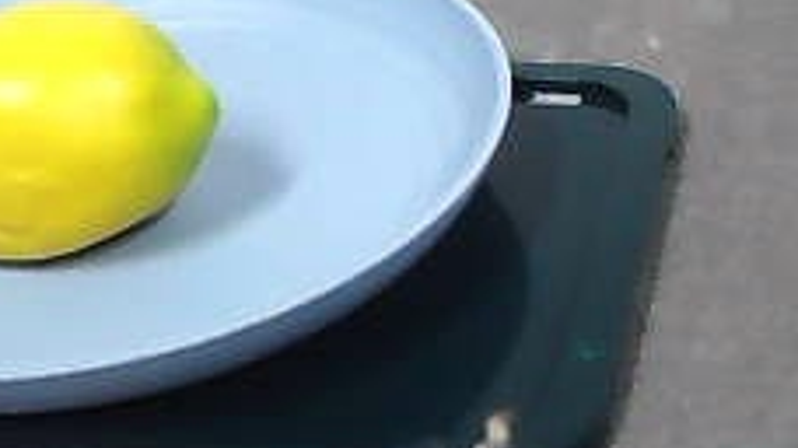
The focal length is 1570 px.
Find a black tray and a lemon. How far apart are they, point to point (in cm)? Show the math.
Black tray: pixel (561, 299), depth: about 34.7 cm
Lemon: pixel (40, 127), depth: about 33.7 cm
Gap in the image plane: about 11.8 cm
Depth gap = 34.7 - 33.7 = 1.0 cm
Straight-line distance = sqrt(gap in the image plane^2 + depth gap^2) = sqrt(11.8^2 + 1.0^2) = 11.8 cm
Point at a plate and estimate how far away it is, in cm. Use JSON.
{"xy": [334, 141], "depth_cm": 39.7}
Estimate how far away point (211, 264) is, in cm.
36.2
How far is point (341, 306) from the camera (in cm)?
31.9
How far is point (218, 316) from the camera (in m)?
0.34
